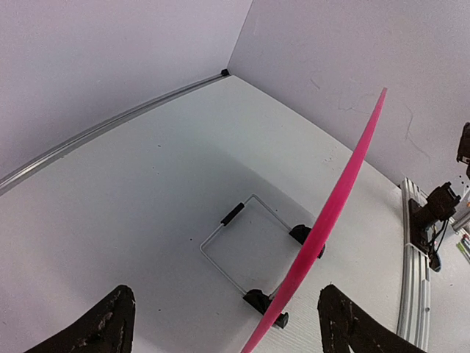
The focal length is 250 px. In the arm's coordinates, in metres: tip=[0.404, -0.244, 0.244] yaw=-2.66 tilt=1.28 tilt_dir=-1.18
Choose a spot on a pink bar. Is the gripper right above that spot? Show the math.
Pink bar: at (309, 253)
Going straight down, the gripper lands at: (171, 350)
Error right in the picture: about 0.023 m
Error up in the picture: about 0.009 m
Picture right, in the arm's axes = (cos(yaw), sin(yaw)) = (cos(-2.66), sin(-2.66)) = (-0.886, -0.463)
Picture up, in the arm's axes = (-sin(yaw), cos(yaw)) = (0.463, -0.886)
Move = error right * picture right + error up * picture up = 0.023 * (-0.886, -0.463) + 0.009 * (0.463, -0.886) = (-0.016, -0.019) m
Target = tip + move = (0.404, -0.244) + (-0.016, -0.019) = (0.388, -0.263) m
Distance to move = sqrt((-0.016)^2 + (-0.019)^2) = 0.025 m
Lined up (within 0.02 m)? 0.025 >= 0.02, so no
